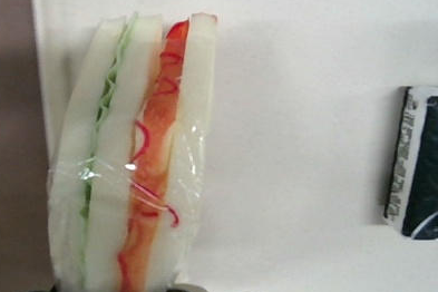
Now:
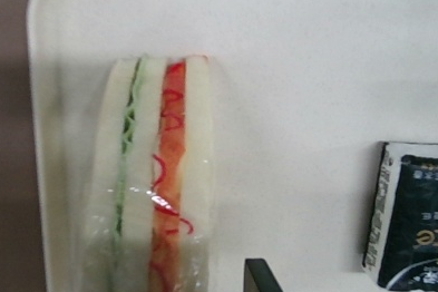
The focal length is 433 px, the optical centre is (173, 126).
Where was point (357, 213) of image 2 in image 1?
[378, 163]
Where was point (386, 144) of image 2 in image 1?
[408, 88]
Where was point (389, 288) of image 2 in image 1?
[414, 236]
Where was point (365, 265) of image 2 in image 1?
[387, 216]
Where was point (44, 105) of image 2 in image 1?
[50, 59]
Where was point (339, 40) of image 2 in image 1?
out of view
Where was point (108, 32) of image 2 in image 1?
out of view
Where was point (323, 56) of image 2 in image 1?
out of view
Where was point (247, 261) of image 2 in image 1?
on the gripper
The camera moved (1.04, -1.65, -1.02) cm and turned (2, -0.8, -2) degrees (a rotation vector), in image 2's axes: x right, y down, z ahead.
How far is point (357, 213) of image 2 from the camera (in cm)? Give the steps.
Same point in image 1: (378, 163)
Lens distortion: small
Corrected for the turn = (378, 163) rotated by (-2, 0.8, 2) degrees = (385, 186)
Shift in x = 385 − 357 = 28 px
Pixels from centre = 385 − 173 = 212 px
Depth = (focal length × move right − pixels from centre × move ahead) / shift = (433 × 1.04 − 212 × (-1.02)) / 28 = (450.32 − (-216.24)) / 28 = 666.56 / 28 = 23.8 cm
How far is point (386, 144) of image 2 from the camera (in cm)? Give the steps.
Same point in image 1: (408, 88)
Lens distortion: small
Corrected for the turn = (408, 88) rotated by (-2, 0.8, 2) degrees = (416, 111)
Shift in y = 111 − 144 = -33 px
Pixels from centre = 111 − 126 = -15 px
Depth = (focal length × move down − pixels from centre × move ahead) / shift = (433 × (-1.65) − (-15) × (-1.02)) / (-33) = (-714.45 − 15.3) / (-33) = -729.75 / (-33) = 22.1 cm
